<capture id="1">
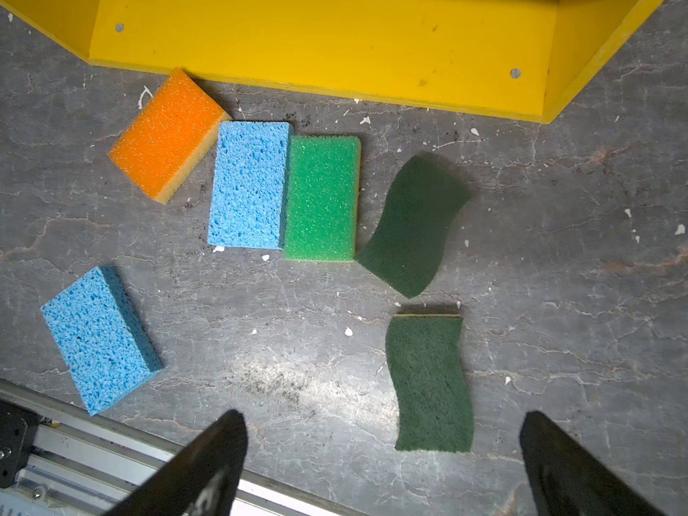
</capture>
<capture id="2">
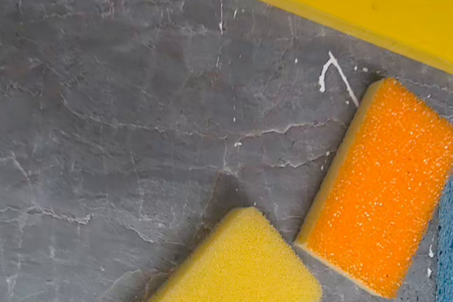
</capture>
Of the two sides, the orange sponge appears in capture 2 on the right.
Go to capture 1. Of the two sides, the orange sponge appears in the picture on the left.
